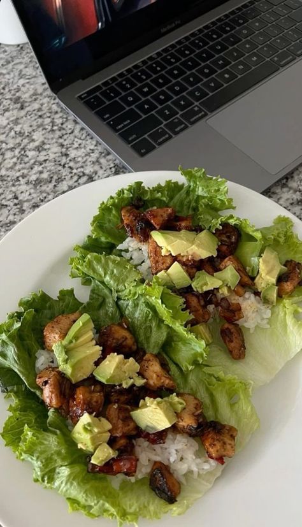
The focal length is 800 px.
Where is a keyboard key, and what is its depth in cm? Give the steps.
Location: (239, 86)
Edge pixels: (204, 108), (275, 64)
Size in the image = sqrt((275 - 204)^2 + (108 - 64)^2) = 84 px
True size: about 8.3 cm
Depth = focal length * true size / size in the image = 800 * 8.3 / 84 = 79.0 cm
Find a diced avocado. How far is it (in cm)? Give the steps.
Location: (118, 371)
Edge pixels: (96, 368), (144, 380)
Size in the image = sqrt((144 - 96)^2 + (380 - 368)^2) = 49 px
True size: about 3.6 cm
Depth = focal length * true size / size in the image = 800 * 3.6 / 49 = 58.8 cm
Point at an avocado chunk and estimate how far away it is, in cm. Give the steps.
Location: (78, 350)
Edge pixels: (72, 382), (85, 313)
Size in the image = sqrt((85 - 72)^2 + (382 - 313)^2) = 70 px
True size: about 5.1 cm
Depth = focal length * true size / size in the image = 800 * 5.1 / 70 = 58.3 cm
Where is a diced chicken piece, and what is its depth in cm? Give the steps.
Location: (55, 389)
Edge pixels: (45, 368), (66, 415)
Size in the image = sqrt((66 - 45)^2 + (415 - 368)^2) = 51 px
True size: about 3.7 cm
Depth = focal length * true size / size in the image = 800 * 3.7 / 51 = 58.0 cm
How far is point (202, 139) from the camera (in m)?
0.748
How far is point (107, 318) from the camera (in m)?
0.625
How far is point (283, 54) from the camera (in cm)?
83.6
